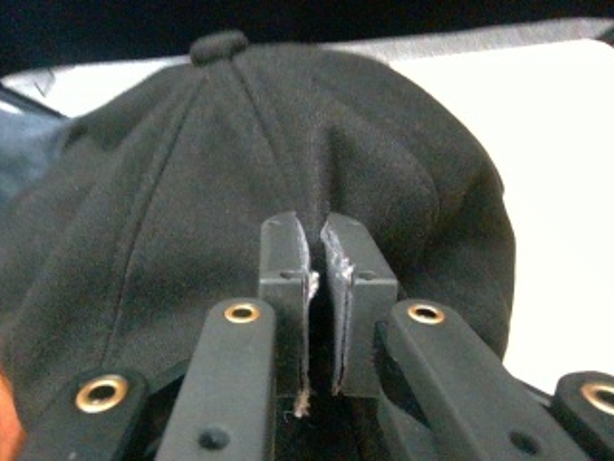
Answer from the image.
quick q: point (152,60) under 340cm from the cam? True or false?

True.

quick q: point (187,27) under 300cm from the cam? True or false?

True.

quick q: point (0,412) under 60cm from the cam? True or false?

True.

